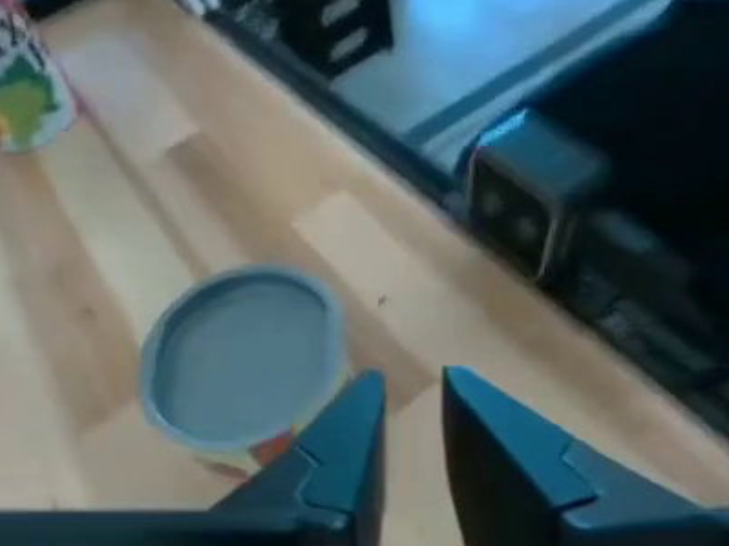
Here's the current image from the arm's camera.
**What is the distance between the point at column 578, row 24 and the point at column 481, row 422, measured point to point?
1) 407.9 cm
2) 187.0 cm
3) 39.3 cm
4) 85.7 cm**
2

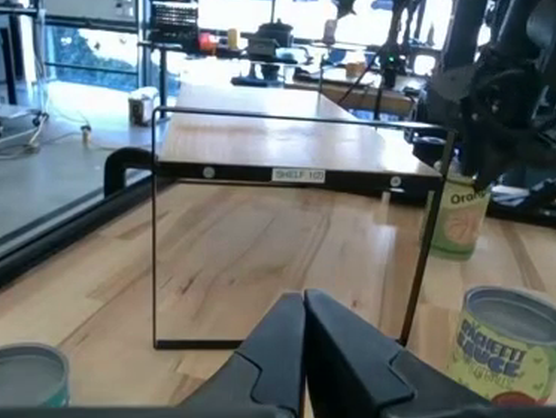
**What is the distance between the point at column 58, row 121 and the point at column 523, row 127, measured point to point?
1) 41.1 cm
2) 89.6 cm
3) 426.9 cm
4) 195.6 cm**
3

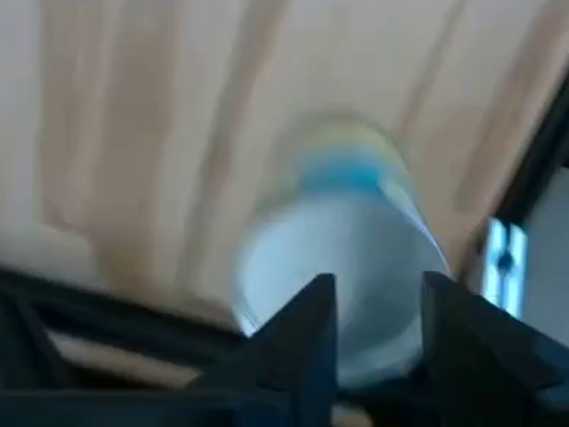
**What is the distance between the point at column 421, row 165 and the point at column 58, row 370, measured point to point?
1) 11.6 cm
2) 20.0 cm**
2

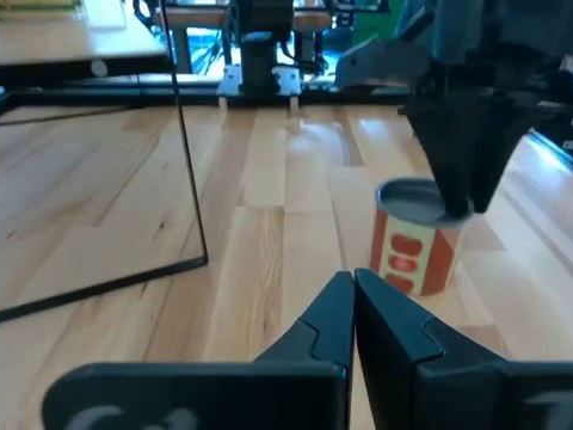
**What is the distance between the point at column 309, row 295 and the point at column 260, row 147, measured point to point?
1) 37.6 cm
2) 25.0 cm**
2

